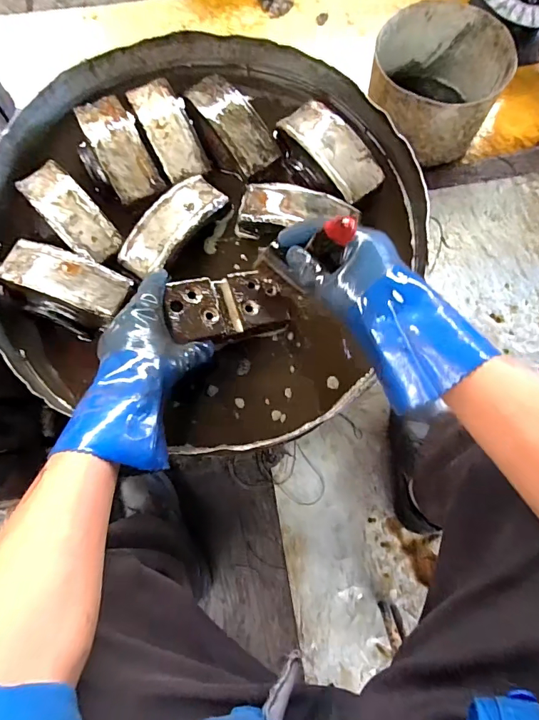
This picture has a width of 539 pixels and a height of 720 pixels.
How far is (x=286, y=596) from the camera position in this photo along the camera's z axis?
0.785 meters

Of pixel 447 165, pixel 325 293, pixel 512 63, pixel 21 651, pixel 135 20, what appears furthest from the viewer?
pixel 135 20

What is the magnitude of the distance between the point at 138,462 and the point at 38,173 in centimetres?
42.5

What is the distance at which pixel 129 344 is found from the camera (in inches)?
17.51

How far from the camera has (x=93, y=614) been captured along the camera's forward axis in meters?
0.325

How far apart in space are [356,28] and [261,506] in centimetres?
116.9

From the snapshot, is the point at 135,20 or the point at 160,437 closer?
the point at 160,437

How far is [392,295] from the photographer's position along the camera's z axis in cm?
36.0

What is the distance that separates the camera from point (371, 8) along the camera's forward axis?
1095mm

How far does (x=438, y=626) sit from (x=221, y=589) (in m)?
0.484

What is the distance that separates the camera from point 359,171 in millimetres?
553

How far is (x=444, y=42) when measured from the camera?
0.961 meters

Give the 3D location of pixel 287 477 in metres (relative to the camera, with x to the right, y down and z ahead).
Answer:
(0.035, 0.225, 0.818)

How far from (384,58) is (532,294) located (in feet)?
2.057

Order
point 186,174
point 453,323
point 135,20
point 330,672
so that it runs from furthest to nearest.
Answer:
point 135,20 → point 330,672 → point 186,174 → point 453,323

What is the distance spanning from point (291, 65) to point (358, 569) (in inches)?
33.17

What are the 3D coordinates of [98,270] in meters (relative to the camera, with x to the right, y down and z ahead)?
(-0.210, -0.110, 0.527)

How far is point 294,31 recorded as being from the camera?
1089 millimetres

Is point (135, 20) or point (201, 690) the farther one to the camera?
point (135, 20)

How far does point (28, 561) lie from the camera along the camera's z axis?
0.305 meters

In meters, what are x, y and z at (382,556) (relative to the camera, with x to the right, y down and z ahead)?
(0.212, 0.368, 0.798)

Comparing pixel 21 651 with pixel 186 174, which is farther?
pixel 186 174

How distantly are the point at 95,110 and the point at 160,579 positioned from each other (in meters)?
0.581
